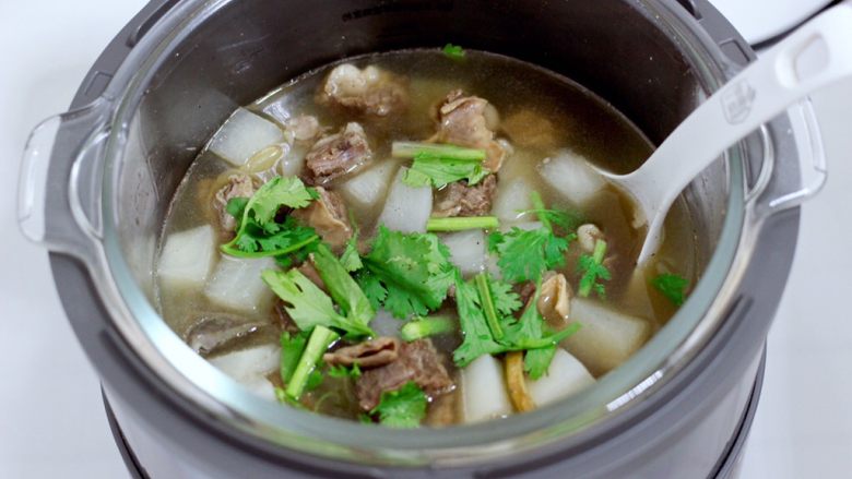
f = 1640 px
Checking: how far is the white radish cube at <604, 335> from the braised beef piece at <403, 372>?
roughly 3.3 in
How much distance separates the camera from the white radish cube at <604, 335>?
Maybe 25.7 in.
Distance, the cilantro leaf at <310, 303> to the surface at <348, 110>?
It comes to 5.2 in.
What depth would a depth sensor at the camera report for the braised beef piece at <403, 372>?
I'd estimate 24.6 in.
